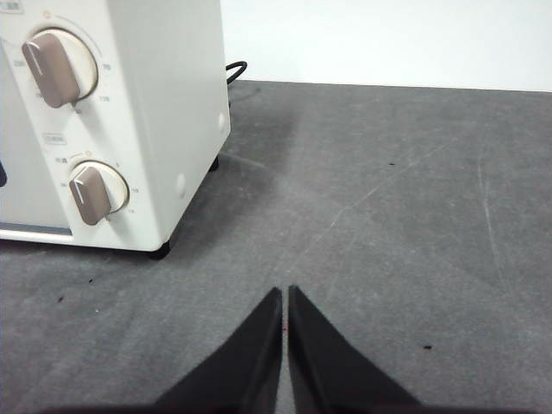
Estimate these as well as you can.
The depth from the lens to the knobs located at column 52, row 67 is 0.193 meters.
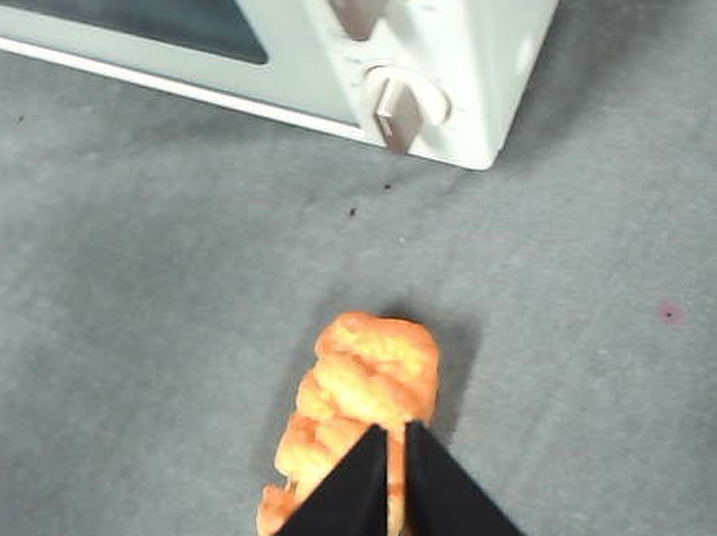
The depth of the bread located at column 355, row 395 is 0.301 meters.
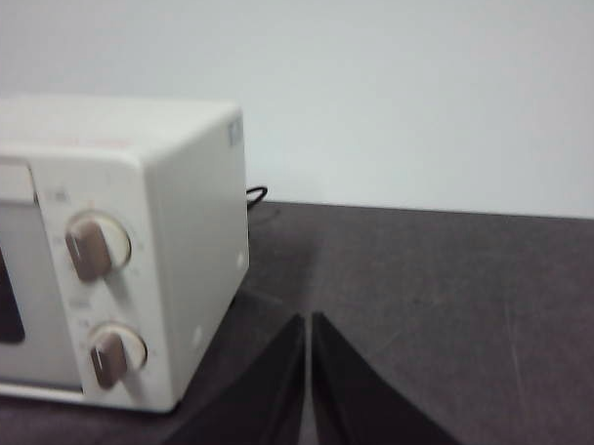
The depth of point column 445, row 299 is 0.485 meters.
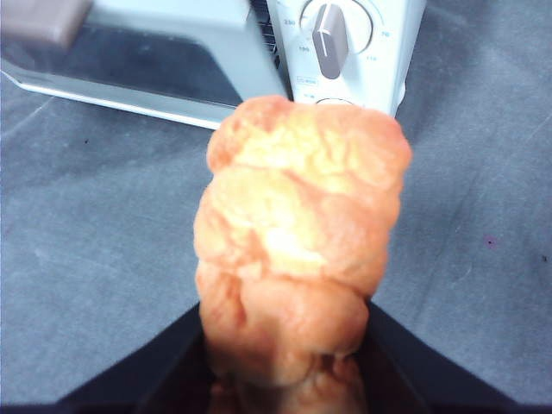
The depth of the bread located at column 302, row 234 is 0.081 meters.
